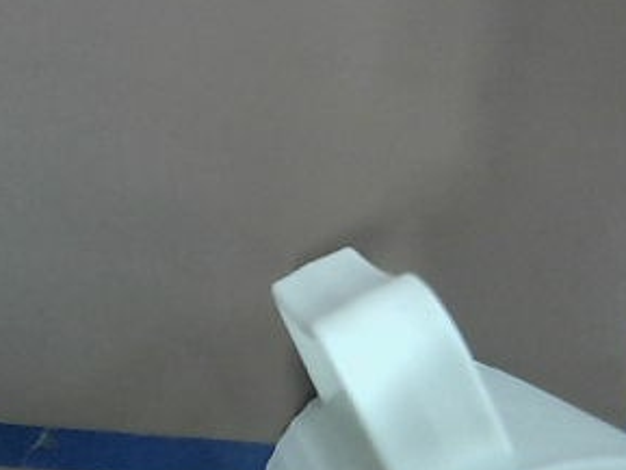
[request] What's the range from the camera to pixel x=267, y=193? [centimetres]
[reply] Around 22.0 centimetres.
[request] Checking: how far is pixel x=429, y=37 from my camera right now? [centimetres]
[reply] Around 22.3 centimetres.
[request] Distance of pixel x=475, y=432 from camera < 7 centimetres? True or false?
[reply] False.
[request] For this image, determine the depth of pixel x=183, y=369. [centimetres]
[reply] Around 22.0 centimetres.
